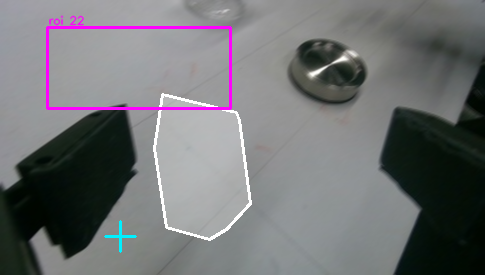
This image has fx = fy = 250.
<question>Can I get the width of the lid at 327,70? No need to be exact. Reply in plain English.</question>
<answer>The width across the lid at 327,70 works out to 7 cm.</answer>
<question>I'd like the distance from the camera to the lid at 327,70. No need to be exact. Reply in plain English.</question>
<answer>Measured from the camera, the lid at 327,70 is 23 cm away.</answer>
